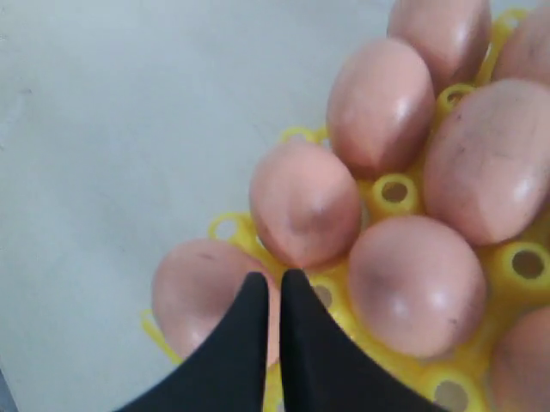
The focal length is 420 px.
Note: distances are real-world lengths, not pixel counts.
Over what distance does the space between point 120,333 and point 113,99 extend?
16.0 centimetres

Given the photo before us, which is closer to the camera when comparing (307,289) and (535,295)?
(307,289)

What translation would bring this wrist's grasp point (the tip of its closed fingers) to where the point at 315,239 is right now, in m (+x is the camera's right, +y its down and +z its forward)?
(0.015, -0.014, 0.026)

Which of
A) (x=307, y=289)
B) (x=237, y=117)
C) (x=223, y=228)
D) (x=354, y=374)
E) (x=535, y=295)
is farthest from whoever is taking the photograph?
(x=237, y=117)

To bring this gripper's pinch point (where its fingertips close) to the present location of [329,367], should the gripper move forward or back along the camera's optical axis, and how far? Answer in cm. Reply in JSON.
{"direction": "back", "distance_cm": 4.8}

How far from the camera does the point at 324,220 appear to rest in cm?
14.6

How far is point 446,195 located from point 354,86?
0.053 metres

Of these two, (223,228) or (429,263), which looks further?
(223,228)

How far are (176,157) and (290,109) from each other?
0.074 meters

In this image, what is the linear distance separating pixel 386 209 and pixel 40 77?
0.287 meters

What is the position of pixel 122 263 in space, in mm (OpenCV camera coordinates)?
(-82, 41, 230)

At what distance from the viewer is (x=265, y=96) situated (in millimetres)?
263

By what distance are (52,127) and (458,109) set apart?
0.852 feet

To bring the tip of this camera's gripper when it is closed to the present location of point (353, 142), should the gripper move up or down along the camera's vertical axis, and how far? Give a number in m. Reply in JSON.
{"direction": "up", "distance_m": 0.050}

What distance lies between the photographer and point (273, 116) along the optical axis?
0.255 m

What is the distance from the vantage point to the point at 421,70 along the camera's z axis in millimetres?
162

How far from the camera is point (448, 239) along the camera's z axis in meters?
0.128

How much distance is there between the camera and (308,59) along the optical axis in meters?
0.269

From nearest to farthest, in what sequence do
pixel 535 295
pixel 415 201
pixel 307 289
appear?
pixel 307 289, pixel 535 295, pixel 415 201

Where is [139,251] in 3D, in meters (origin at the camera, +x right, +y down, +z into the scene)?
(-0.073, 0.034, 0.231)

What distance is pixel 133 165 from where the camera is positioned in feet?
0.858

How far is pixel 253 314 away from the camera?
0.299ft

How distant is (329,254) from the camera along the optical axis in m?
0.151

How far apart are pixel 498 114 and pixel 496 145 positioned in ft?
0.036

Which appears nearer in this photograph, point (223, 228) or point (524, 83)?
point (524, 83)

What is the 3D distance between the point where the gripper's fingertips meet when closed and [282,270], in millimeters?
39

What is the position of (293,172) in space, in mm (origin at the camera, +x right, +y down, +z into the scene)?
(7, -5, 148)
